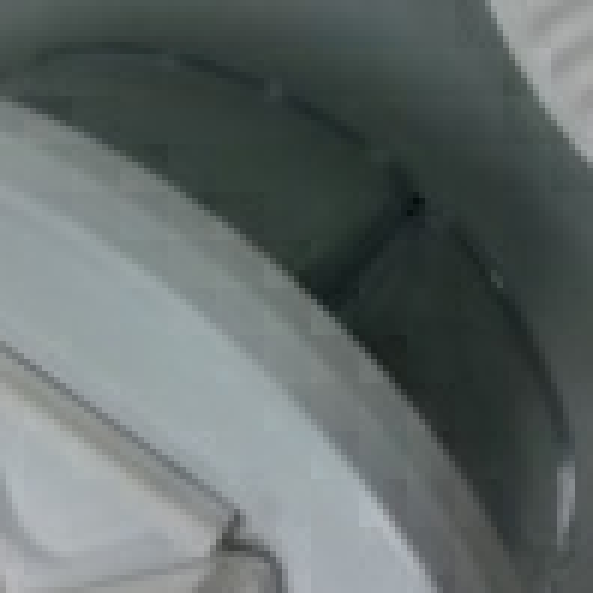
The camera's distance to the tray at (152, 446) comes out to 18.7 centimetres.
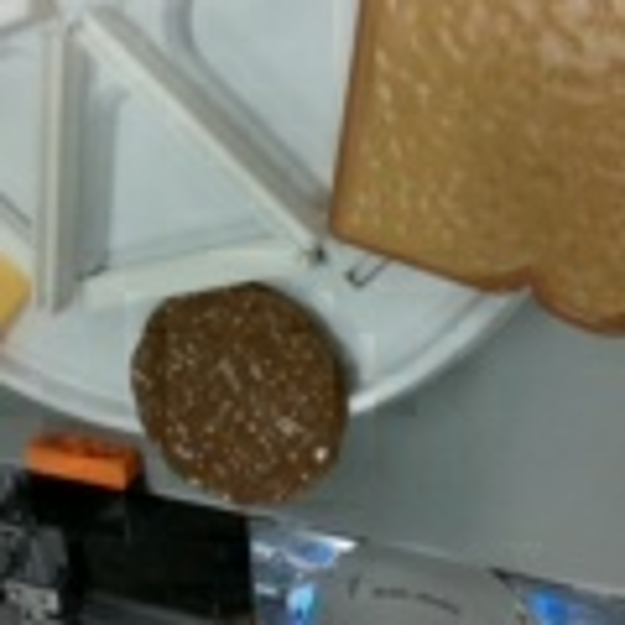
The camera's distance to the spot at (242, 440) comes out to 24.4 centimetres.
